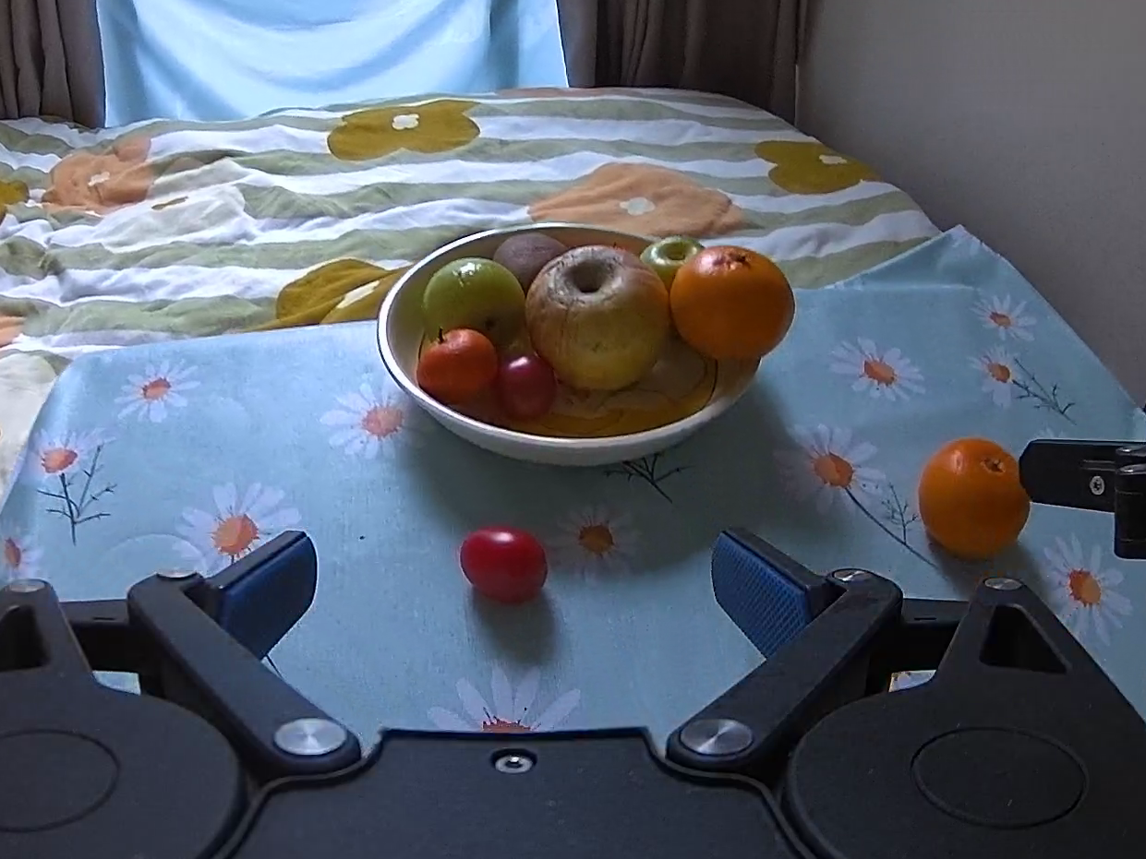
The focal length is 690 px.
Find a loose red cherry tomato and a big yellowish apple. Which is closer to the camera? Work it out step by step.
Loose red cherry tomato: pixel (504, 563), depth ≈ 25.4 cm
Big yellowish apple: pixel (597, 316), depth ≈ 31.2 cm
Comparison: 25.4 < 31.2
Closer: loose red cherry tomato
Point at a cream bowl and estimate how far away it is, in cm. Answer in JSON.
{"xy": [433, 409], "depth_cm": 30.0}
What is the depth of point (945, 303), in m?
0.430
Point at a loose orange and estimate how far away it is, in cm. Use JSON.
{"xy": [973, 496], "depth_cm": 25.0}
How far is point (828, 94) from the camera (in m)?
1.299
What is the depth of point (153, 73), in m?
1.383
